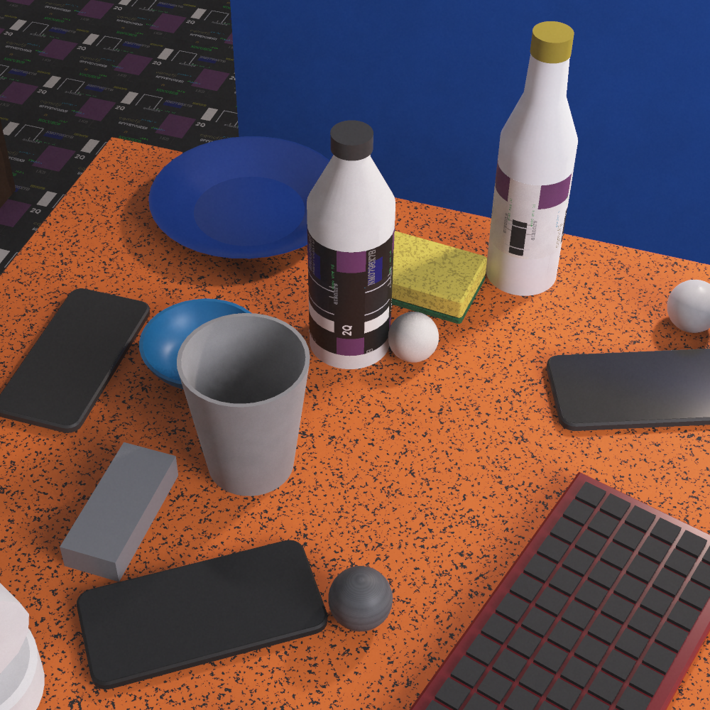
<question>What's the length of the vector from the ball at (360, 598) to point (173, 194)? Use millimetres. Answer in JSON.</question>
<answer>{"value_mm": 475}</answer>
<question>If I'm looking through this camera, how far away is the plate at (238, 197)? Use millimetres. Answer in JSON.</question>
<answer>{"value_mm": 1162}</answer>
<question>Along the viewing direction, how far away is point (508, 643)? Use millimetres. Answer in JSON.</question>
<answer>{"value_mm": 819}</answer>
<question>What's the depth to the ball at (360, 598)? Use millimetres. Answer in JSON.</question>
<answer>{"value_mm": 817}</answer>
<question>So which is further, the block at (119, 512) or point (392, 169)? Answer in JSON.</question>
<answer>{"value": "point (392, 169)"}</answer>
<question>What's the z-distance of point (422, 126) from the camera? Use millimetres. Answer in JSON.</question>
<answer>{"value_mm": 1502}</answer>
